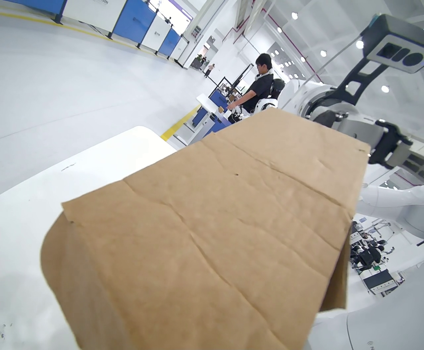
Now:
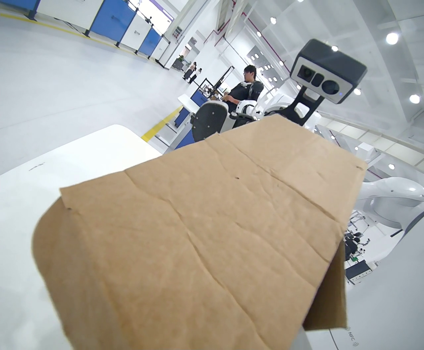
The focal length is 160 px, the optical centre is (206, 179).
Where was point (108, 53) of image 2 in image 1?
[129, 54]
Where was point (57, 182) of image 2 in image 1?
[87, 182]
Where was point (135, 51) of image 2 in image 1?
[155, 52]
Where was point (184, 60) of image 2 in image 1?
[203, 59]
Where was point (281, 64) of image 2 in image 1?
[303, 60]
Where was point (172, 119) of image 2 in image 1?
[190, 119]
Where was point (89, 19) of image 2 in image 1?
[111, 21]
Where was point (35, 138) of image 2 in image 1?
[63, 137]
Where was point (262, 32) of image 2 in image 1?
[283, 28]
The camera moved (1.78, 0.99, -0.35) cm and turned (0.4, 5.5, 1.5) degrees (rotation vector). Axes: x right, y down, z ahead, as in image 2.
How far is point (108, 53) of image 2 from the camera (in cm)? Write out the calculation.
Same point in image 1: (129, 54)
Lens distortion: too large to triangulate
Depth ~ 327.9 cm
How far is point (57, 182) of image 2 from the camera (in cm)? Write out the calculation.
Same point in image 1: (87, 182)
Lens distortion: too large to triangulate
Depth ~ 29.7 cm
